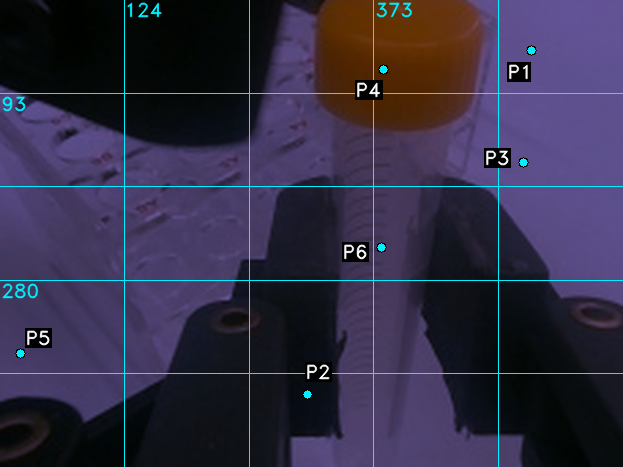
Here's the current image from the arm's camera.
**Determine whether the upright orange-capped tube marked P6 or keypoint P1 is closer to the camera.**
upright orange-capped tube marked P6

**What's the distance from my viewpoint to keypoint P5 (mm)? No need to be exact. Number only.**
203

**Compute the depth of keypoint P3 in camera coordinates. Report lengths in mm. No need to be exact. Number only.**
262

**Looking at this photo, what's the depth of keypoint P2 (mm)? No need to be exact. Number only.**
77

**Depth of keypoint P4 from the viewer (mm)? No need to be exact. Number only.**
59

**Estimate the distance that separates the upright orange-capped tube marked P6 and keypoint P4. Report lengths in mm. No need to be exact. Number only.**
26

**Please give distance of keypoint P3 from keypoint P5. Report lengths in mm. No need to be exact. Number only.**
214

